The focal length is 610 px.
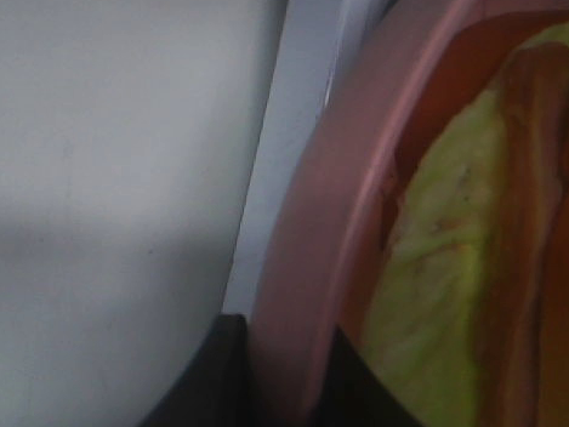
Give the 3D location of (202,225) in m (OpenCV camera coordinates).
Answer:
(-0.026, 0.004, 0.188)

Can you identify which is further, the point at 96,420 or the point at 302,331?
the point at 96,420

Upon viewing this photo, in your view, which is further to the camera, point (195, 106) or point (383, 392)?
point (195, 106)

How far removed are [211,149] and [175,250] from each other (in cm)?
3.3

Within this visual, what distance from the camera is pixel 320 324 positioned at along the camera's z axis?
0.08 metres

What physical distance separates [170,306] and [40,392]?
0.141 feet

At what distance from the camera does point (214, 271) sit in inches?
7.59

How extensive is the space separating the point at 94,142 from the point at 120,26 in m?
0.03

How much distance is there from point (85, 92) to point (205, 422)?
0.11m

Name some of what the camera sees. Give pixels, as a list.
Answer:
- round pink plate (322, 226)
- sandwich (449, 299)

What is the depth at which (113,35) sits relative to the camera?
16.6 centimetres

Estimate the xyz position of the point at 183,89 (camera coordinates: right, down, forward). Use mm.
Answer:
(-30, -37, 177)

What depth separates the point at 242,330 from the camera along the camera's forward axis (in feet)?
0.35

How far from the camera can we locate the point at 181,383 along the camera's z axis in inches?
3.51

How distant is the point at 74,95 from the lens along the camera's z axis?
0.16 metres

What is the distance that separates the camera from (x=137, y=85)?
0.560 feet

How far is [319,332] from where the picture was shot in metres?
0.08

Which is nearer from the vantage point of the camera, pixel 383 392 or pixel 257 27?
pixel 383 392
